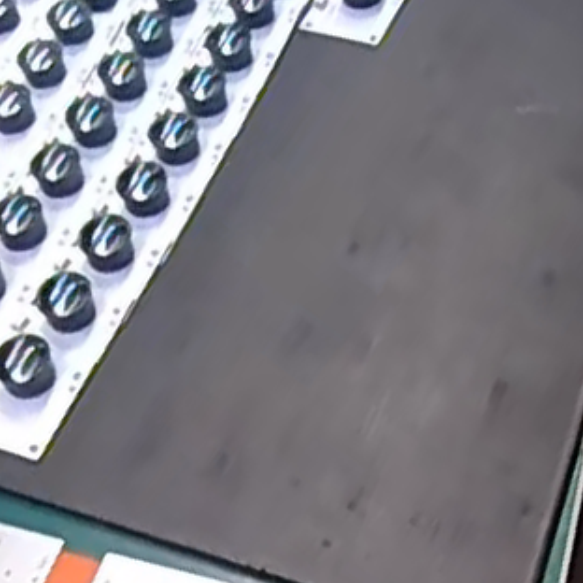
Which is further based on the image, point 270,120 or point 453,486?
point 270,120

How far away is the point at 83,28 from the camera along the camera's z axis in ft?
1.984

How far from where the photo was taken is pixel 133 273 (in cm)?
50.3

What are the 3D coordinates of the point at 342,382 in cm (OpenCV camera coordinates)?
(2.0, 3.5, 46.7)

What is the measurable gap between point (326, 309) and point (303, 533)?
103 mm

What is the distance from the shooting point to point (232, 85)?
1.855 ft

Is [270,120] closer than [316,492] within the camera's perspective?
No

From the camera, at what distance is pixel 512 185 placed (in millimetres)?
507

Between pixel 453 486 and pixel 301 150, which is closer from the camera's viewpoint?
pixel 453 486

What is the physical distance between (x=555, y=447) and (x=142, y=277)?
18.6 cm

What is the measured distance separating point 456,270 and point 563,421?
8.3 cm

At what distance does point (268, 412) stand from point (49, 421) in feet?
0.276

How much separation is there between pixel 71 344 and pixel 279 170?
0.129 meters

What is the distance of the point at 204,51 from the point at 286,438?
0.717ft

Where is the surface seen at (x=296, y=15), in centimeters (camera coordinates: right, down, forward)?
(0.2, -14.1, 60.0)

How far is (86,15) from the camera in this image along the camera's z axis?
606 millimetres

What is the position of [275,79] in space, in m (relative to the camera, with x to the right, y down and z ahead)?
(-0.008, -0.103, 0.572)

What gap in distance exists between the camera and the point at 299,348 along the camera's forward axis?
48.2 centimetres

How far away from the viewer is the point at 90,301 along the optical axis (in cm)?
49.0

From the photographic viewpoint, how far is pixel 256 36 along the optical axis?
1.939 feet

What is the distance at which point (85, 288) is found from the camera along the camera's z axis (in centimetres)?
49.0
